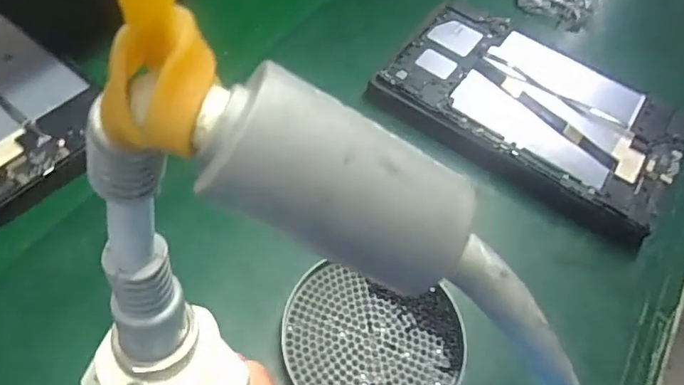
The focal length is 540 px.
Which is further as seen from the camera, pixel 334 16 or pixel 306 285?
pixel 334 16

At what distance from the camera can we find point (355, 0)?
534mm

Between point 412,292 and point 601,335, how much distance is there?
136mm

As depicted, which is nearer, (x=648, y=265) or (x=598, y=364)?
(x=598, y=364)

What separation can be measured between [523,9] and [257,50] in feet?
0.948

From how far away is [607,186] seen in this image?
0.416m

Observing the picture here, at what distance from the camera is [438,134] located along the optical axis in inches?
17.67

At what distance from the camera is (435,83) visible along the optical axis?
0.456 metres

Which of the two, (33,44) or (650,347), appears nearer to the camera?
(650,347)

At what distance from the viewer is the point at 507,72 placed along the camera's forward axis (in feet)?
1.560

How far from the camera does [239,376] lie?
5.96 inches

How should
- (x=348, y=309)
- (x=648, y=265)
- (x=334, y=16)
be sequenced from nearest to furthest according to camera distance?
1. (x=348, y=309)
2. (x=648, y=265)
3. (x=334, y=16)

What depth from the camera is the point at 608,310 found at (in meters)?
0.396

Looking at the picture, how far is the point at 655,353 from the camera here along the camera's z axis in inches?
14.73

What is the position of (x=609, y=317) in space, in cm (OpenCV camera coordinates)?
(19.0, 8.8, 39.3)

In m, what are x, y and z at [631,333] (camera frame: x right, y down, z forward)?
(0.201, 0.097, 0.385)

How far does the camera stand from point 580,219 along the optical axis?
16.33 inches

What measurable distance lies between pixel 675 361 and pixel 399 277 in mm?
963

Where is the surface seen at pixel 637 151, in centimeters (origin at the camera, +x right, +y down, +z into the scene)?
(24.1, -3.4, 44.2)

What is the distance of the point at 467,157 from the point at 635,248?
0.140m

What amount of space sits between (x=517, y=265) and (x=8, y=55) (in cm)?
43.8

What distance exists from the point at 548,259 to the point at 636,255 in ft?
0.213

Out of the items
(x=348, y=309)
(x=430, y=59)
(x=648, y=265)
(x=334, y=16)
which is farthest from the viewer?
(x=334, y=16)
